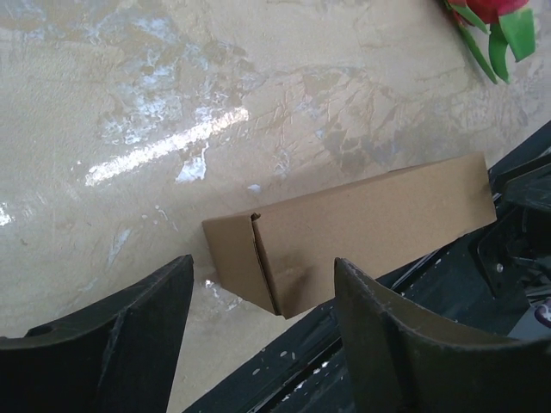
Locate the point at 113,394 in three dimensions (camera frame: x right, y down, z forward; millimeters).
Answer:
(-39, 43, 76)

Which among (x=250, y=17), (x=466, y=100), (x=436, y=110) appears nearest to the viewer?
(x=250, y=17)

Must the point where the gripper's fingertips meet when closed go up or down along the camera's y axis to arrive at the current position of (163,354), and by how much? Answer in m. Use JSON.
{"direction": "down", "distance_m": 0.023}

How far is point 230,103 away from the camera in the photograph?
24.9cm

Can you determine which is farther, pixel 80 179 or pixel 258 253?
pixel 80 179

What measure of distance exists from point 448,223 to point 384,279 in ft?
0.366

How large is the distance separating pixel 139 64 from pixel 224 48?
6.3cm

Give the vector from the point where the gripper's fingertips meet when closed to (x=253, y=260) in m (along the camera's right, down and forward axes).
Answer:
(-0.005, 0.001, 0.017)

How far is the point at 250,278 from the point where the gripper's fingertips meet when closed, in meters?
0.031

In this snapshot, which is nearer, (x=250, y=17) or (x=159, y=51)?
(x=159, y=51)

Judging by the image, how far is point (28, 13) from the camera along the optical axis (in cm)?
19.7

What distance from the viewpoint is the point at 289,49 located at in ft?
0.900

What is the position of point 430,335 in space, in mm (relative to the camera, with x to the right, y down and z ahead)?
(31, 26, 68)

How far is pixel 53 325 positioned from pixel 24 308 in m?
0.149

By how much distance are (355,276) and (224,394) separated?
17.4cm

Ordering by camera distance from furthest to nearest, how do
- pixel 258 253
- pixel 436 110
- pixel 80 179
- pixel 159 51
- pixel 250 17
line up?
pixel 436 110 → pixel 250 17 → pixel 159 51 → pixel 80 179 → pixel 258 253

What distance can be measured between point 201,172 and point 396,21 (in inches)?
9.89

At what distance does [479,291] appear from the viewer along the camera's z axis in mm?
350

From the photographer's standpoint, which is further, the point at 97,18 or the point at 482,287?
the point at 482,287

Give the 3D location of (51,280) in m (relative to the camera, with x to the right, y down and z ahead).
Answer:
(-0.134, 0.041, 0.194)

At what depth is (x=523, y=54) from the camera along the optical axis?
35.1cm

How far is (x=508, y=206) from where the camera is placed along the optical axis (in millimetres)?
378

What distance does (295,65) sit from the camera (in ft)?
0.905

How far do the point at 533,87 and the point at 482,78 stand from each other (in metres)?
0.105

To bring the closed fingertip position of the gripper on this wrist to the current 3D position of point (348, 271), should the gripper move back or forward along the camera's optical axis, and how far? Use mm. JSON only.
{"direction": "back", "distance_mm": 25}

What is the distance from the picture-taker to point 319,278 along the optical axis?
168mm

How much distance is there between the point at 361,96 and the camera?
0.999 feet
